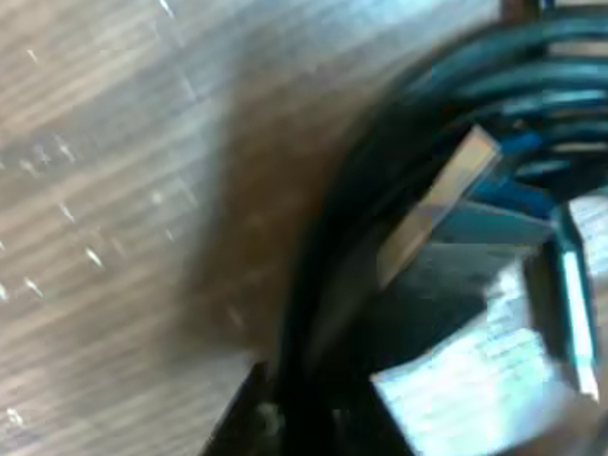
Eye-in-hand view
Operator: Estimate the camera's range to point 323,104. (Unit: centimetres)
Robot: About 9.5 centimetres
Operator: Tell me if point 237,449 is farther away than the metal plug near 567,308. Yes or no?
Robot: No
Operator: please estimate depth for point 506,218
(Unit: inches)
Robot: About 3.2 inches
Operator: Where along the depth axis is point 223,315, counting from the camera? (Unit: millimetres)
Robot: About 107 millimetres
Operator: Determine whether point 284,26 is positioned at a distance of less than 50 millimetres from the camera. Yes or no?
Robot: No
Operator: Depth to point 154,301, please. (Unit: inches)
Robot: About 4.2 inches
